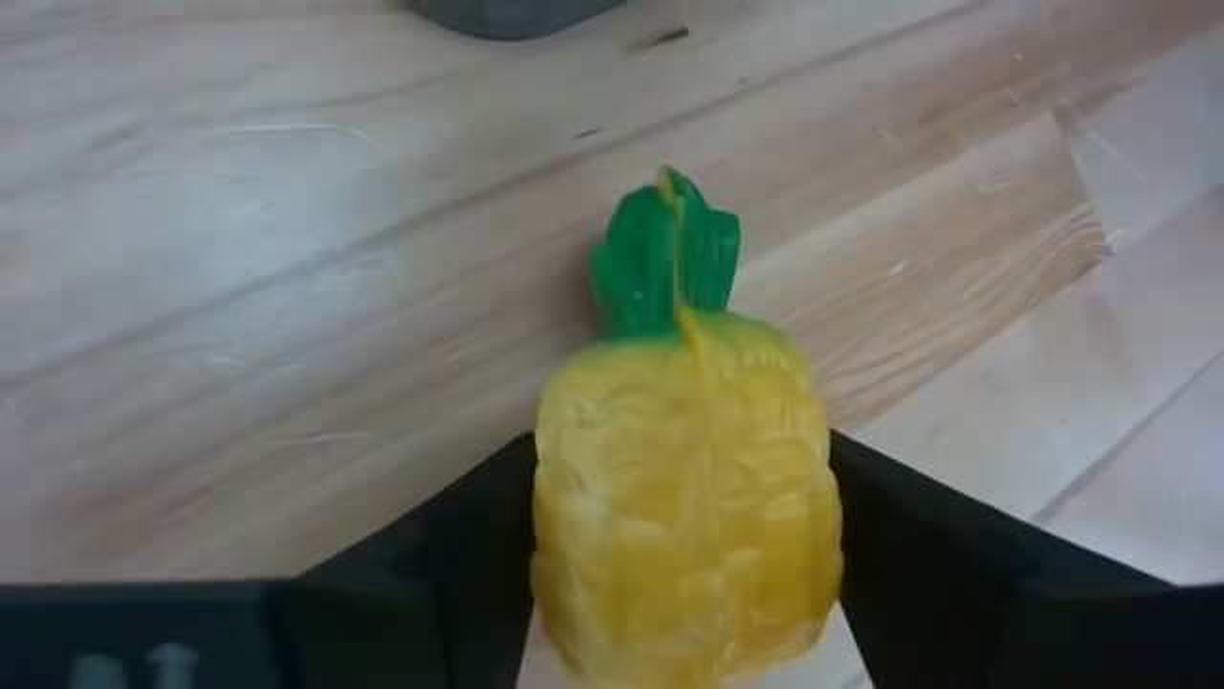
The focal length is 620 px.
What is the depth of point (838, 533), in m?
0.084
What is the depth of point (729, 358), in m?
0.086
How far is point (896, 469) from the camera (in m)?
0.088
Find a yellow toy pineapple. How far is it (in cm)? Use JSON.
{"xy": [683, 502], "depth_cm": 7.8}
